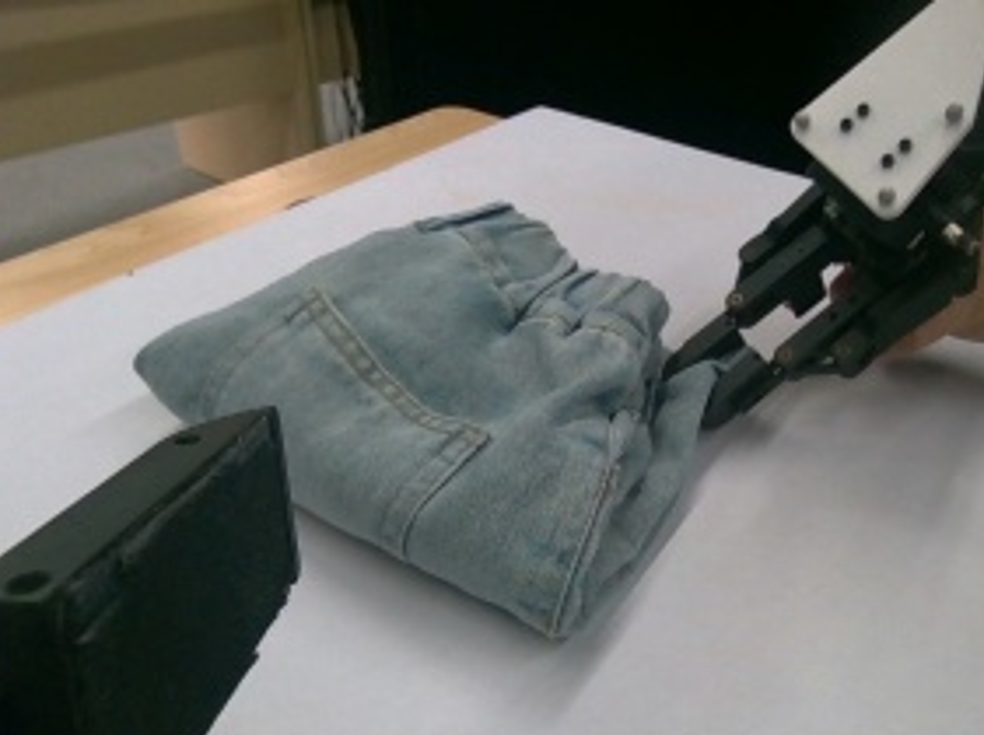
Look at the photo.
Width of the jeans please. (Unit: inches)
Roughly 6.7 in
